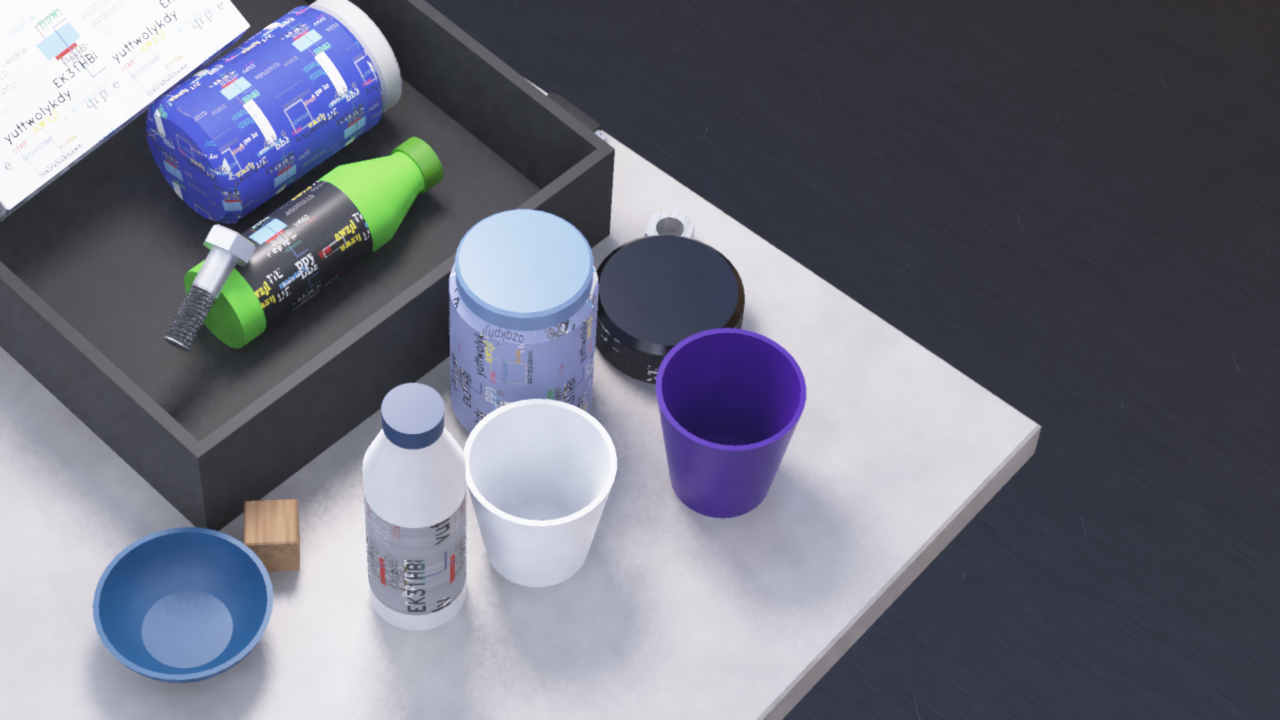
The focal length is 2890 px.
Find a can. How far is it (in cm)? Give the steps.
Location: (662, 300)
Edges: (595, 341), (725, 258)
Apparent size = sqrt((725 - 595)**2 + (341 - 258)**2) = 154 px
Real size ~ 8.7 cm
Depth = focal length * real size / apparent size = 2890 * 8.7 / 154 = 163.3 cm
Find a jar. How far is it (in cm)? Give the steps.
Location: (521, 315)
Edges: (522, 210), (524, 399)
Apparent size = sqrt((524 - 522)**2 + (399 - 210)**2) = 189 px
Real size ~ 9.9 cm
Depth = focal length * real size / apparent size = 2890 * 9.9 / 189 = 151.4 cm
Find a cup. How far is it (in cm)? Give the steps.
Location: (731, 409)
Edges: (721, 328), (750, 510)
Apparent size = sqrt((750 - 721)**2 + (510 - 328)**2) = 184 px
Real size ~ 9.9 cm
Depth = focal length * real size / apparent size = 2890 * 9.9 / 184 = 155.5 cm
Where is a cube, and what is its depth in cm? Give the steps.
Location: (273, 533)
Edges: (272, 500), (272, 570)
Apparent size = 570 - 500 = 70 px
Real size ~ 3.7 cm
Depth = focal length * real size / apparent size = 2890 * 3.7 / 70 = 152.8 cm
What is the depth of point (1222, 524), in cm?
270.0
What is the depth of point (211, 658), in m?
1.472
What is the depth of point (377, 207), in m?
1.600
